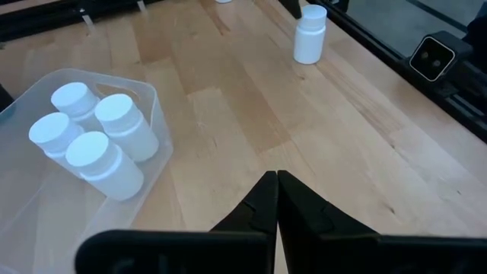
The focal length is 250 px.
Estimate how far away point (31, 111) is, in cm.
33.9
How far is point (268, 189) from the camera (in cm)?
8.4
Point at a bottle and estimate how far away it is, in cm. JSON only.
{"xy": [312, 23], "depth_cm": 31.6}
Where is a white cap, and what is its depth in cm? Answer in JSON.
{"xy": [73, 99], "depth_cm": 24.5}
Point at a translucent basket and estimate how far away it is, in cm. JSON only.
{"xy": [55, 210], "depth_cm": 25.4}
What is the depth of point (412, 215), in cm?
22.6
